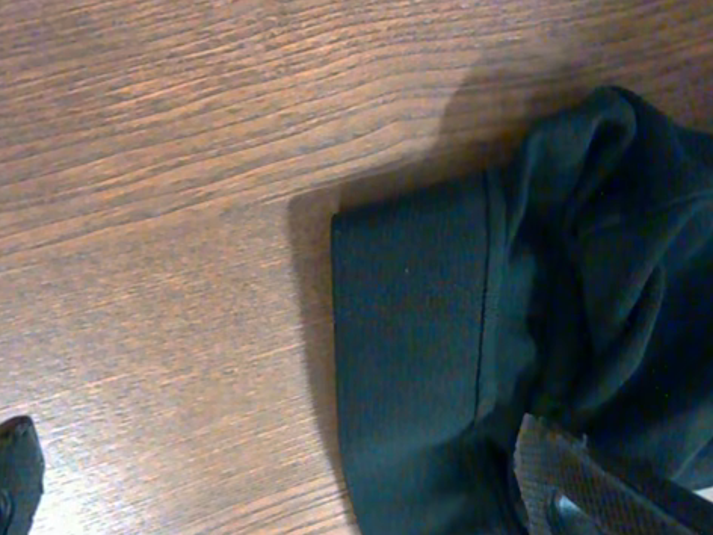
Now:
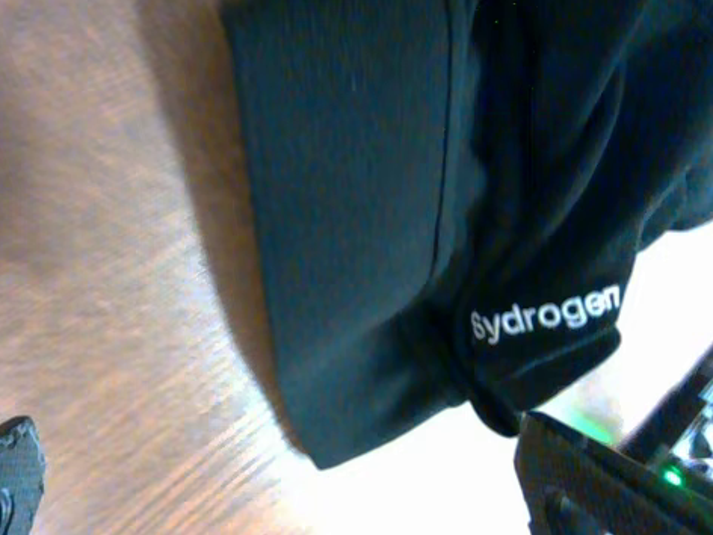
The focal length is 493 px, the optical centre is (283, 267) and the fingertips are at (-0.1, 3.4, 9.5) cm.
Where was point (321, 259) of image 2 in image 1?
[377, 378]
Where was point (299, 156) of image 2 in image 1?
[367, 307]
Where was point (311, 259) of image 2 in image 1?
[370, 376]
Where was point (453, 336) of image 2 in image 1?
[507, 477]
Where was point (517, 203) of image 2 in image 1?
[564, 376]
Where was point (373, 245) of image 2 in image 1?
[417, 377]
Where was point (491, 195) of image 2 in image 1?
[543, 368]
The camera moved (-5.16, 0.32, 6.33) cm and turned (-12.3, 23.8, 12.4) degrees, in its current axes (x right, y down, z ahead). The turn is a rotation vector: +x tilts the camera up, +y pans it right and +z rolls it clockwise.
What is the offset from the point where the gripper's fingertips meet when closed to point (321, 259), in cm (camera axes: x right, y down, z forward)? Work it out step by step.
Match in image 1: (377, 378)
Lens distortion: small
With the camera's turn undone = (377, 378) rotated by (12.3, -23.8, -12.4) degrees = (180, 270)
Shift in x = 180 - 321 = -141 px
Pixels from centre = 180 - 283 = -103 px
Depth = (focal length × move right - pixels from centre × move ahead) / shift = (493 × (-5.16) - (-103) × 6.33) / (-141) = (-2543.88 - (-651.99)) / (-141) = -1891.89 / (-141) = 13.4 cm
Right of the camera = (x - centre x) × depth / focal length = (321 - 283) × 13.4 / 493 = 1.0 cm
Down from the camera = (y - centre y) × depth / focal length = (259 - 267) × 13.4 / 493 = -0.2 cm
Offset = (right, down, depth) - fingertips = (1.0, -0.2, 13.4) - (-0.1, 3.4, 9.5) = (1.1, -3.6, 3.9) cm
Is that point where the fingertips would close? no
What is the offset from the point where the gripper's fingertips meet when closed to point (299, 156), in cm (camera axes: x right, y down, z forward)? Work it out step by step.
Match in image 1: (367, 307)
Lens distortion: small
With the camera's turn undone = (367, 307) rotated by (12.3, -23.8, -12.4) degrees = (155, 203)
Shift in x = 155 - 299 = -144 px
Pixels from centre = 155 - 283 = -128 px
Depth = (focal length × move right - pixels from centre × move ahead) / shift = (493 × (-5.16) - (-128) × 6.33) / (-144) = (-2543.88 - (-810.24)) / (-144) = -1733.64 / (-144) = 12.0 cm
Right of the camera = (x - centre x) × depth / focal length = (299 - 283) × 12.0 / 493 = 0.4 cm
Down from the camera = (y - centre y) × depth / focal length = (156 - 267) × 12.0 / 493 = -2.7 cm
Offset = (right, down, depth) - fingertips = (0.4, -2.7, 12.0) - (-0.1, 3.4, 9.5) = (0.5, -6.1, 2.5) cm
Is that point where the fingertips would close? no
